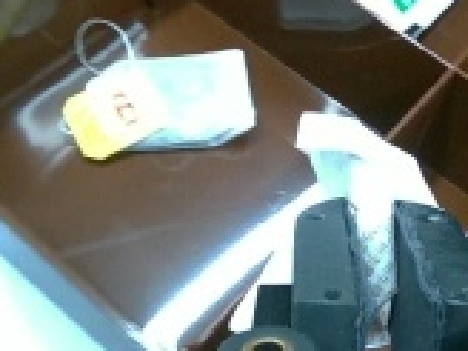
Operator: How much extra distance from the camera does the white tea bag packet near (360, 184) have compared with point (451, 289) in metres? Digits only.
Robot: 0.047
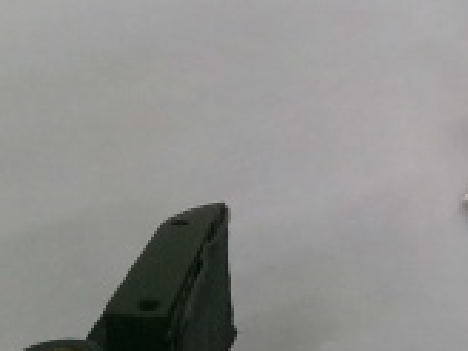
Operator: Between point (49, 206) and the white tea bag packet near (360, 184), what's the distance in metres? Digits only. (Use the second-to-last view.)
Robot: 0.127
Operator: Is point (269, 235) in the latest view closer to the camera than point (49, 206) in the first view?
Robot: Yep.
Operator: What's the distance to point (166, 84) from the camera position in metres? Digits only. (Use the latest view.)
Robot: 0.161
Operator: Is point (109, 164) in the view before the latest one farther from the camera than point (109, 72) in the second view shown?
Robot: Yep.
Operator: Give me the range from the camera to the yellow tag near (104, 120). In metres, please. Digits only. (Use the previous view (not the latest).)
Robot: 0.226
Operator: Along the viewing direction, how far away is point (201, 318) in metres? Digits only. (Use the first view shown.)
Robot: 0.197
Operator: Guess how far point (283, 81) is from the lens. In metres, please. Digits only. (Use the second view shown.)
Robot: 0.162
